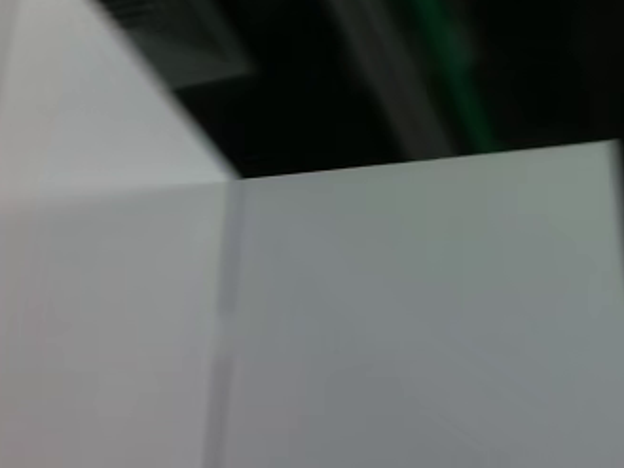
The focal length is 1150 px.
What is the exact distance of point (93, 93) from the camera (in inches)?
35.80

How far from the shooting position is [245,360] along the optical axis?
3.321 ft

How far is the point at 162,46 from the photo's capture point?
3.138 meters

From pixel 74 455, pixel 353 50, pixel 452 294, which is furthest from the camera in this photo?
pixel 353 50

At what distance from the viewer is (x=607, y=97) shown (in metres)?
3.562

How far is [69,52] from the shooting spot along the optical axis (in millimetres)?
889

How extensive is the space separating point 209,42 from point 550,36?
101.8cm

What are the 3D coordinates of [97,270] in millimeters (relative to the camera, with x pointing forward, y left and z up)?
(852, 153, -26)

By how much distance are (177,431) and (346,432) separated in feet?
0.473

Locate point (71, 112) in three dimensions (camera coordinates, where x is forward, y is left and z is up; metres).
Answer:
(0.870, 0.176, 0.090)

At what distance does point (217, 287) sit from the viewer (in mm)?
1057

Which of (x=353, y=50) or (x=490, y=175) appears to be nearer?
(x=490, y=175)

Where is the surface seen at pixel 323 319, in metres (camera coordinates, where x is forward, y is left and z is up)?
(1.034, -0.010, -0.076)

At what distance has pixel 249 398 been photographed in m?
0.990

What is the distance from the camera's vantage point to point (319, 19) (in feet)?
9.978

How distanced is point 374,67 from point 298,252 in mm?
1886

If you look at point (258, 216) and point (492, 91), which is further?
point (492, 91)

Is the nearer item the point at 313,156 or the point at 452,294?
the point at 452,294

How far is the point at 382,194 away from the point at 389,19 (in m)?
1.790

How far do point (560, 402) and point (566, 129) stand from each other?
111.62 inches

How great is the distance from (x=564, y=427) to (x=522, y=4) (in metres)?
2.476

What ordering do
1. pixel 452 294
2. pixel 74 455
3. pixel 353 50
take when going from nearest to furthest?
1. pixel 74 455
2. pixel 452 294
3. pixel 353 50

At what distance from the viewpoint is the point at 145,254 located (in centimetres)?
92.5
